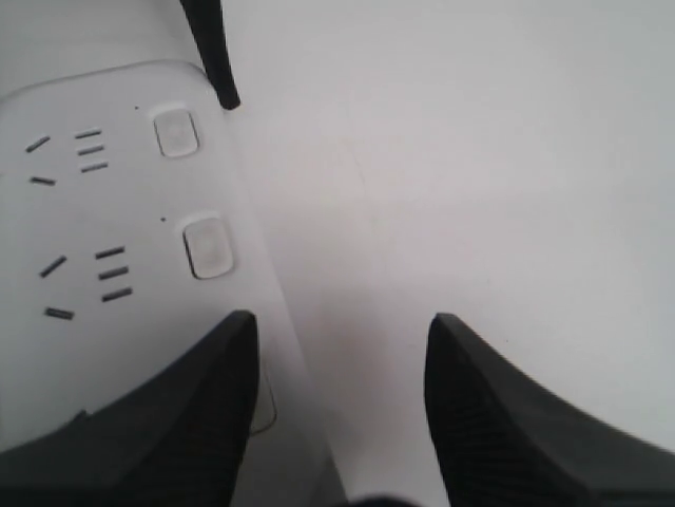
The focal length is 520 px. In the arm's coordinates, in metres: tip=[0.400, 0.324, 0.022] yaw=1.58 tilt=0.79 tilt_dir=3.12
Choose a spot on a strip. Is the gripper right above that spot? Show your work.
Strip: pixel (96, 211)
Going straight down, the gripper lands at: (334, 398)
Offset right in the picture ≈ -0.069 m
Offset up in the picture ≈ 0.045 m
Picture right, in the arm's axes = (cos(yaw), sin(yaw)) = (cos(1.58), sin(1.58)) = (-0.009, 1.000)
Picture up, in the arm's axes = (-sin(yaw), cos(yaw)) = (-1.000, -0.009)
Move = offset right × picture right + offset up × picture up = -0.069 × (-0.009, 1.000) + 0.045 × (-1.000, -0.009) = (-0.044, -0.069) m
Target = tip + move = (0.400, 0.324) + (-0.044, -0.069) = (0.356, 0.255) m
Length of the move = √((-0.044)² + (-0.069)²) = 0.082 m
Lined up (within 0.02 m)? 0.082 ≥ 0.02, so no
